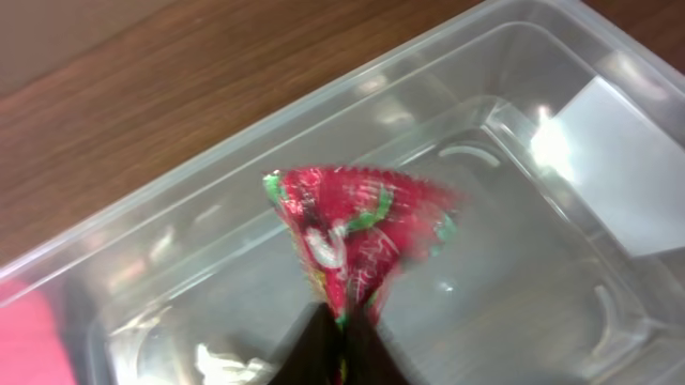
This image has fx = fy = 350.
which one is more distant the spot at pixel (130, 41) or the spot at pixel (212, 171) spot at pixel (130, 41)
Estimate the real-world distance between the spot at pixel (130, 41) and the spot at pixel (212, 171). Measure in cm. 26.0
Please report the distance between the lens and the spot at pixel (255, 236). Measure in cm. 22.9
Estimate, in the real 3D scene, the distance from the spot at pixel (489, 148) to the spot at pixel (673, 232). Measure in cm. 10.2
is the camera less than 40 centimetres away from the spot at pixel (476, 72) Yep.
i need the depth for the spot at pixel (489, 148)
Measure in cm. 23.1
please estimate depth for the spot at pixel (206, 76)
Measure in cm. 29.2
